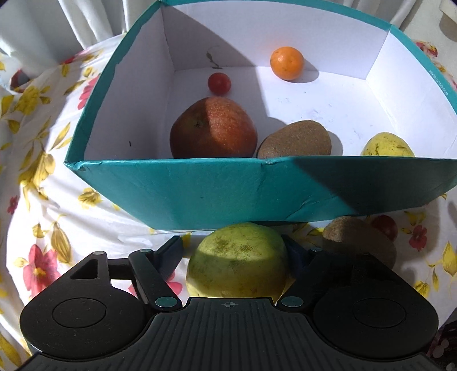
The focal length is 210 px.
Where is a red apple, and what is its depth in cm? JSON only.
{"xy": [213, 128], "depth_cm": 14.0}
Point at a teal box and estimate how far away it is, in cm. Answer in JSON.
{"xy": [200, 185], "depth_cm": 8.4}
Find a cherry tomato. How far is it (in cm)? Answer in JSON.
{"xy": [219, 83], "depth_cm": 21.1}
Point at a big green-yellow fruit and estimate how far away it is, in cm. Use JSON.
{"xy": [240, 265], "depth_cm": 10.2}
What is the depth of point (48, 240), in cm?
16.0
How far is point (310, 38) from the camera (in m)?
0.199
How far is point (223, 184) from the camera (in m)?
0.082
